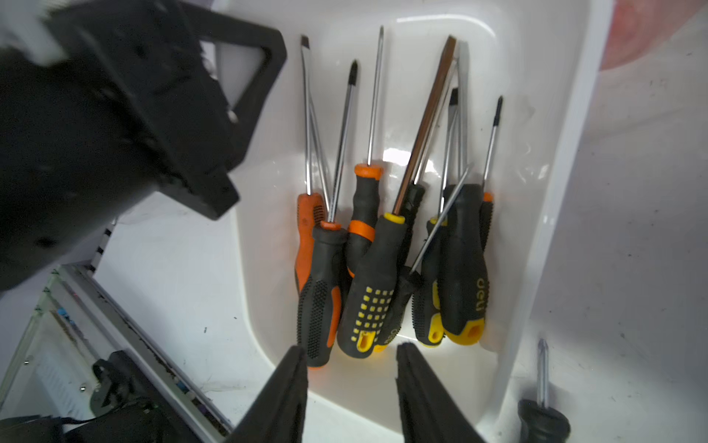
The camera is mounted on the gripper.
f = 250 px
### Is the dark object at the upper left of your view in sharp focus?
No, the dark object at the upper left is blurry.

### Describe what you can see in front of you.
A white bin holds a group of screwdrivers with dark handles, some with orange or yellow accents. Another tool with a dark handle lies on the pale surface outside the bin, and part of a reddish object shows at the top right. Black gripper fingers reach in from the bottom edge, and a large dark object blocks the upper left.

### Is it the case that point (615, 426) lies farther from the camera than point (77, 413)? Yes or no?
no

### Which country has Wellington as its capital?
New Zealand

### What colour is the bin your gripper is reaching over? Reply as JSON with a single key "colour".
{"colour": "white"}

### What's the camera's distance to point (424, 198)? No need to be exact.
7 inches

